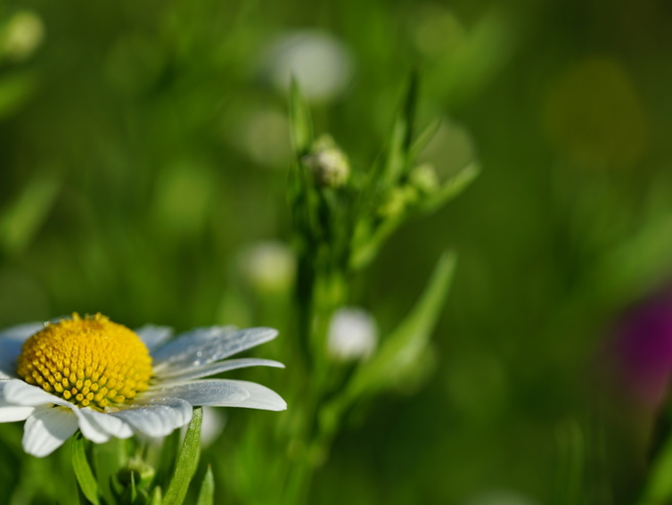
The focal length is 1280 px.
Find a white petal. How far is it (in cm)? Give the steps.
Pixel: (216, 368)
Edges: (159, 376), (284, 365)
Size in pixels = sqrt((284 - 159)**2 + (376 - 365)**2) = 125 px
Actual size ~ 1.4 cm
Depth = focal length * actual size / size in pixels = 1280 * 1.4 / 125 = 14.3 cm
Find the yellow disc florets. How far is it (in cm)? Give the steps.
Pixel: (87, 361)
Edges: (20, 353), (151, 368)
Size in pixels = sqrt((151 - 20)**2 + (368 - 353)**2) = 132 px
Actual size ~ 1.5 cm
Depth = focal length * actual size / size in pixels = 1280 * 1.5 / 132 = 14.5 cm
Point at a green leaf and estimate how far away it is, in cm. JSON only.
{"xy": [173, 491], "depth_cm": 13.5}
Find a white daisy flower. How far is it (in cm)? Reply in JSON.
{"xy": [84, 376], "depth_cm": 14.0}
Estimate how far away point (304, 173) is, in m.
0.15
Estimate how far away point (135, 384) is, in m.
0.14
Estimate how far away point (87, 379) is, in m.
0.14
